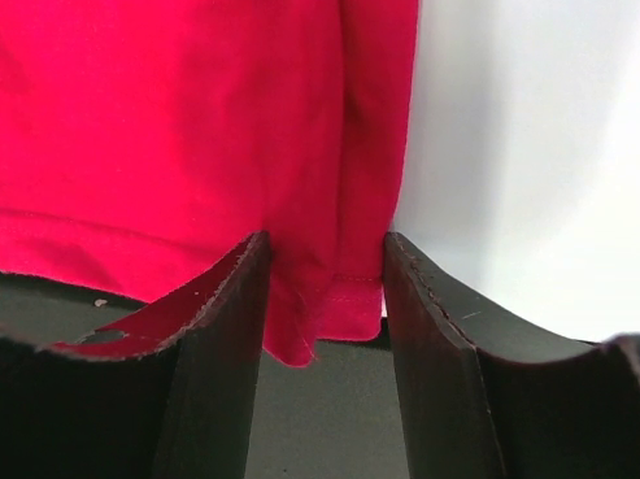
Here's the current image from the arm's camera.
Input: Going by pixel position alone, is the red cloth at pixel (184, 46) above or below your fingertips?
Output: above
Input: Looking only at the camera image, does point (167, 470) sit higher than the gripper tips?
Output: no
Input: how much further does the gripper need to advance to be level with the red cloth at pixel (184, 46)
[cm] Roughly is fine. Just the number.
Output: 4
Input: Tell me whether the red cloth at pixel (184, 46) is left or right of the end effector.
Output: left
